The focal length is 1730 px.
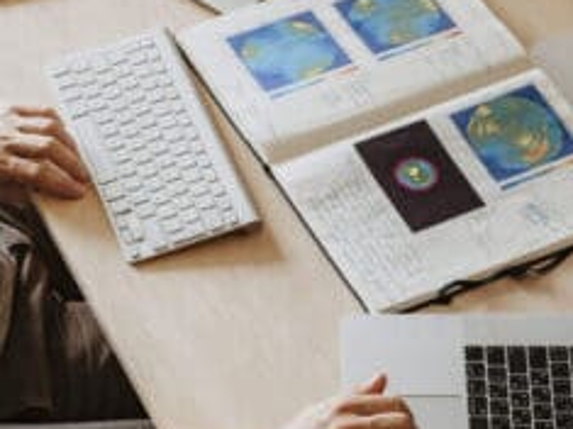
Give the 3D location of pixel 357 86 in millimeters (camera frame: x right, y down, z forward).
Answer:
(70, -127, 1711)

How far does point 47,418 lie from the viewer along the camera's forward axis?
5.52 ft

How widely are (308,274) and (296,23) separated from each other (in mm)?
312

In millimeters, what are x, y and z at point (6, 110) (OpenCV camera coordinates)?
(-277, -102, 1704)

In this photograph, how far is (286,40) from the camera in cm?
175

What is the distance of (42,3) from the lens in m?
1.82

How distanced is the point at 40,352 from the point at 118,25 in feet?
1.16

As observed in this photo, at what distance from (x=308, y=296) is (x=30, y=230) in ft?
1.28

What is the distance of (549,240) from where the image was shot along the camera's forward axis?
62.0 inches

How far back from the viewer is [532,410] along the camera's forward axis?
146cm

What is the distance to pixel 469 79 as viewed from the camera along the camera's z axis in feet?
5.62

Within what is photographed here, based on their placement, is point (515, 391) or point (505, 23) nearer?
point (515, 391)

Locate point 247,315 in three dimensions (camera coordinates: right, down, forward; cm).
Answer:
(-4, 9, 156)

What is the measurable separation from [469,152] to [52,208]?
0.40 m

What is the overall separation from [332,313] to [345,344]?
39 mm

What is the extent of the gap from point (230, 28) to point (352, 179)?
0.78 feet

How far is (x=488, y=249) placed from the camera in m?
1.57

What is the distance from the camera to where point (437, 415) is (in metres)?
1.47

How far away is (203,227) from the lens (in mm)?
1605
